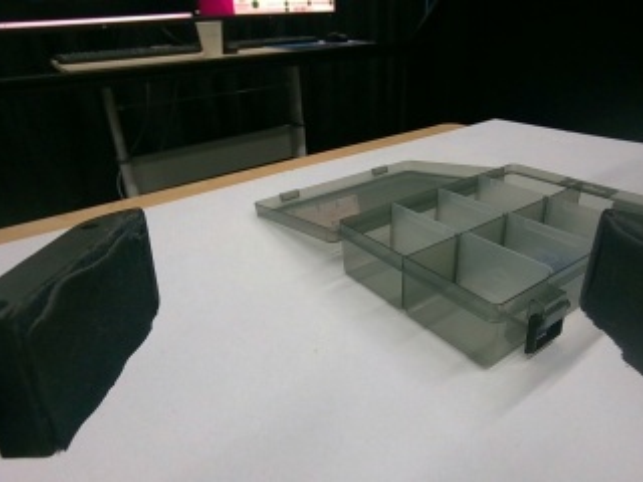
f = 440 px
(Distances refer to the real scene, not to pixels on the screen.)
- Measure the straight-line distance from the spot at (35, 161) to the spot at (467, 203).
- 164.4 cm
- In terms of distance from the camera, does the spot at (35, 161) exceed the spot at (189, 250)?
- Yes
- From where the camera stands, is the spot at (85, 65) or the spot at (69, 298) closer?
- The spot at (69, 298)
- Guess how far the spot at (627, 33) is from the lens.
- 72.7 cm
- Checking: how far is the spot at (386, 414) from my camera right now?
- 19.9 cm
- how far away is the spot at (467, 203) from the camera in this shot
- 31.8 cm
